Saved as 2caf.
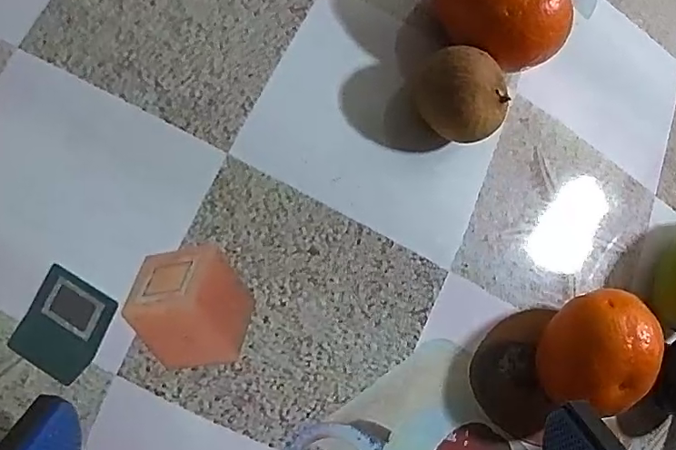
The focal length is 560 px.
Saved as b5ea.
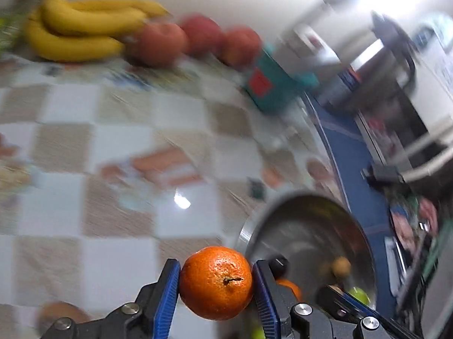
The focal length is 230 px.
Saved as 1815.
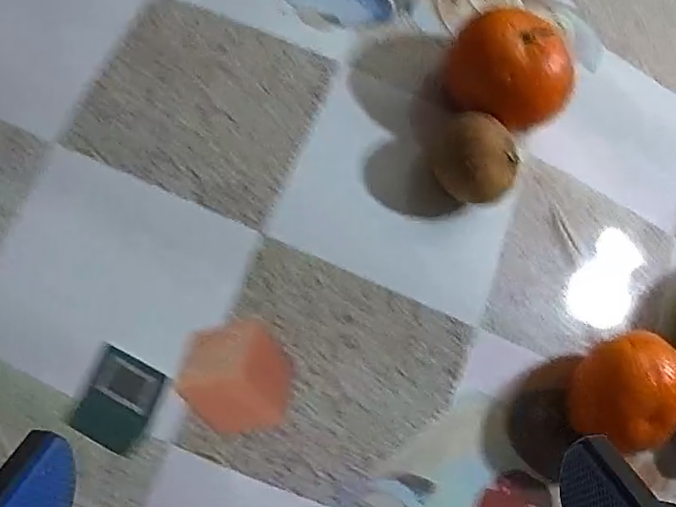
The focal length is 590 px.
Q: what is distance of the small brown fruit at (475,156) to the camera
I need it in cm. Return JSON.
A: {"estimate_cm": 15.2}
